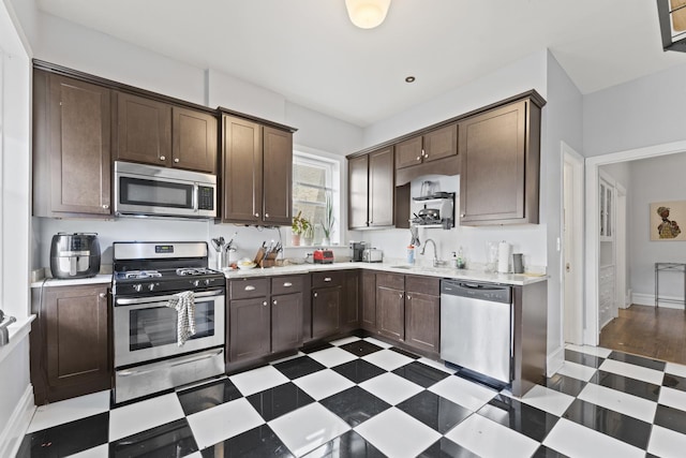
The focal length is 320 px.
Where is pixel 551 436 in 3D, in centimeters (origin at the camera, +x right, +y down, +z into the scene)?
(130, 129, 199)

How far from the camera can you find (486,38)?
9.21 feet

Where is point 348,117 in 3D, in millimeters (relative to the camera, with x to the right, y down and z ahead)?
(86, -1622, 4645)

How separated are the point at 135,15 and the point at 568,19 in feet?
11.5

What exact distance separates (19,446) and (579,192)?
5255 mm

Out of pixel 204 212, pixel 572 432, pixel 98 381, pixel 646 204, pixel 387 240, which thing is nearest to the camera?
pixel 572 432

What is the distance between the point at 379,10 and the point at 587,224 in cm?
340

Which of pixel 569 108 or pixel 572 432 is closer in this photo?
pixel 572 432

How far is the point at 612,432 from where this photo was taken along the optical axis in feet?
6.62

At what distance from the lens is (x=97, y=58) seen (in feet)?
9.16

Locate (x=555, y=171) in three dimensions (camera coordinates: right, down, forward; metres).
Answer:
(2.07, -0.56, 3.10)

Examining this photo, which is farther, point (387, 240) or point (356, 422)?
point (387, 240)

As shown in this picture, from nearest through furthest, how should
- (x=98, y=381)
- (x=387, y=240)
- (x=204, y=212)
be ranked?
1. (x=98, y=381)
2. (x=204, y=212)
3. (x=387, y=240)

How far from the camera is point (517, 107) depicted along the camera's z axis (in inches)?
112

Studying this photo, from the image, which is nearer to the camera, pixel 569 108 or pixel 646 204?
pixel 569 108

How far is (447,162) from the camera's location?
11.3ft

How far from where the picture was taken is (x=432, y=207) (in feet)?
12.5

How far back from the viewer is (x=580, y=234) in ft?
12.2

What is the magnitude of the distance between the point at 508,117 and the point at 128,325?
11.9 ft

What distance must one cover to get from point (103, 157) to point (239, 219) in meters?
1.21

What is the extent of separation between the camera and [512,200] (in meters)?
2.89

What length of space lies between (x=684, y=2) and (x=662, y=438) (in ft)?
7.83

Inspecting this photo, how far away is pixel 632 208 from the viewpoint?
6031mm
